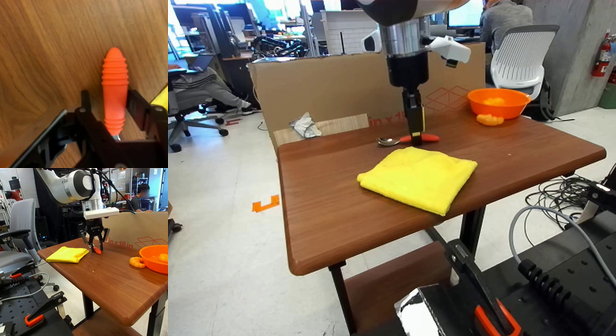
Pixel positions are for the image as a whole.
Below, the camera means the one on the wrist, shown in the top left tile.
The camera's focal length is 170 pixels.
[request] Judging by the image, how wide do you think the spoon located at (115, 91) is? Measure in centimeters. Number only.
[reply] 2.2
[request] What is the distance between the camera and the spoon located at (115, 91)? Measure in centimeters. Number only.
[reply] 15.8
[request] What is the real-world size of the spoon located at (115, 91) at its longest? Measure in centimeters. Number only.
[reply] 8.3
